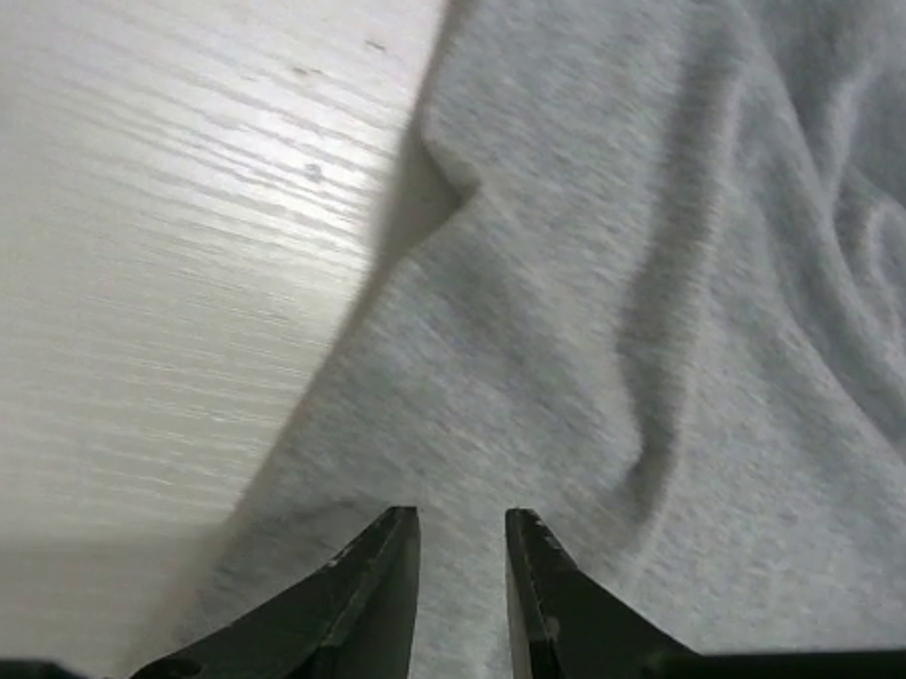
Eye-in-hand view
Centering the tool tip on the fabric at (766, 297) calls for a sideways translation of 0.079 meters right.
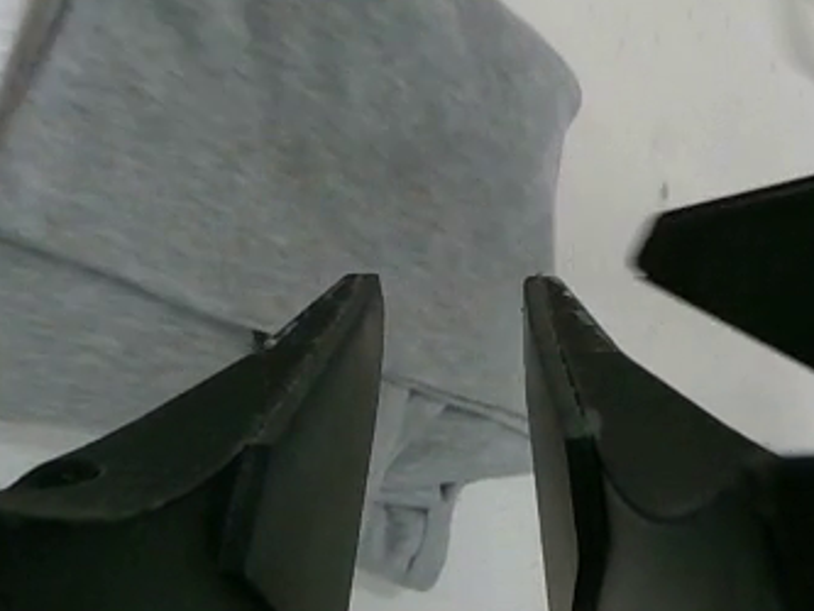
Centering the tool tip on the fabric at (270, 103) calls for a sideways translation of 0.055 meters left.
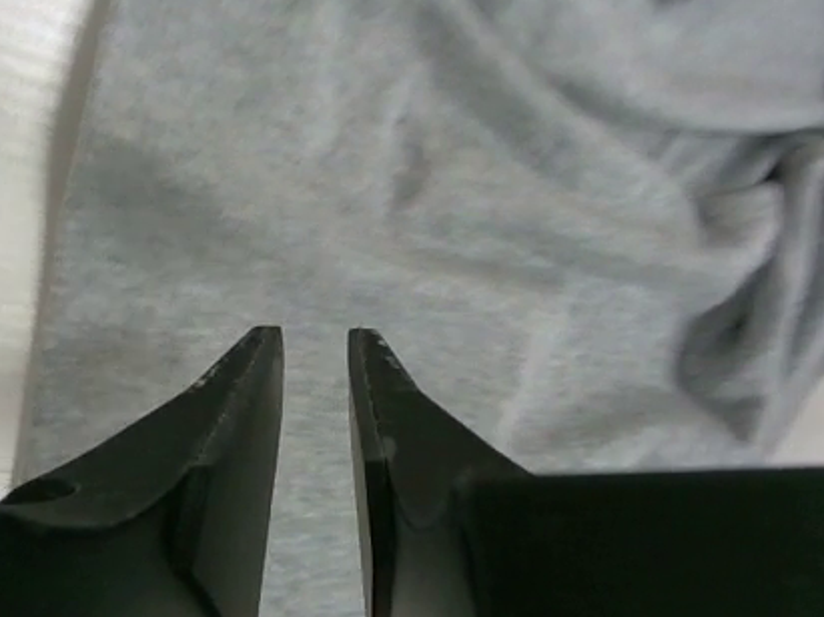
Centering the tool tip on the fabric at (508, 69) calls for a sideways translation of 0.056 meters right.
